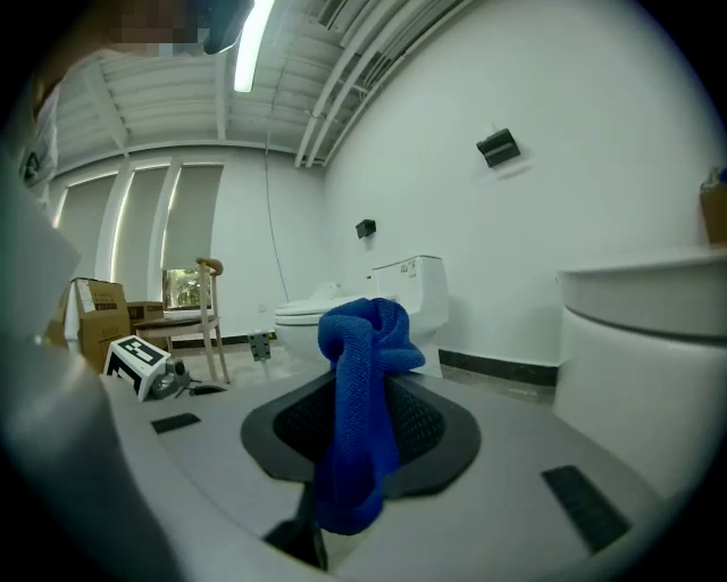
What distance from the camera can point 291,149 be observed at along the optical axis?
2.019 m

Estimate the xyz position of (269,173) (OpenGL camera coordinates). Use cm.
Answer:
(-140.0, 168.9, -204.9)

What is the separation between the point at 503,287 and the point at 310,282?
211.2 centimetres

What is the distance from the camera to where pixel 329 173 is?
2.242 metres

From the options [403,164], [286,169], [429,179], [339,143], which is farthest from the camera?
[286,169]

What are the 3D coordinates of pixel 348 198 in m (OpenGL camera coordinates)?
(-0.196, 1.020, -1.805)

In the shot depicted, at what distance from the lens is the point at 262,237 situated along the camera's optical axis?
78.50 inches

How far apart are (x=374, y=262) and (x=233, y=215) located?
76.56 inches

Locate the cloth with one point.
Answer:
(360, 399)

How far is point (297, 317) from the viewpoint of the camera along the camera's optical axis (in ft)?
1.580

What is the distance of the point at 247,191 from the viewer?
1.891 meters

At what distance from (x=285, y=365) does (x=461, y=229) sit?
4.734 feet

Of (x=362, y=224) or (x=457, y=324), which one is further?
(x=362, y=224)

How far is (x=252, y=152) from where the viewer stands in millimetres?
1912

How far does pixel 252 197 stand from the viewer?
1.931 m

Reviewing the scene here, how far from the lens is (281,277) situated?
6.829ft

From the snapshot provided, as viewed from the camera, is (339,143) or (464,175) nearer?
(464,175)

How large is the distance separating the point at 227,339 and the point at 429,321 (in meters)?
2.195
